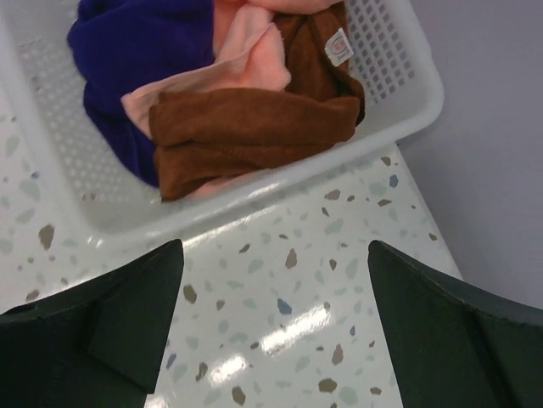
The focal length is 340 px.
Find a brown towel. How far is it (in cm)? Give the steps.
Location: (212, 135)
Edges: (151, 131), (347, 69)
Apparent span = √((347 − 151)² + (131 − 69)²) = 206 px
True span ≈ 18.4 cm
Distance = focal length × true span ÷ apparent span = 340 × 18.4 ÷ 206 = 30.4 cm
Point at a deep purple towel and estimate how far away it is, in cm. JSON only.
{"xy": [129, 44], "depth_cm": 29.3}
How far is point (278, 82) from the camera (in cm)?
30.1
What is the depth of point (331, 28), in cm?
32.5
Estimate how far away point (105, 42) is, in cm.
29.0
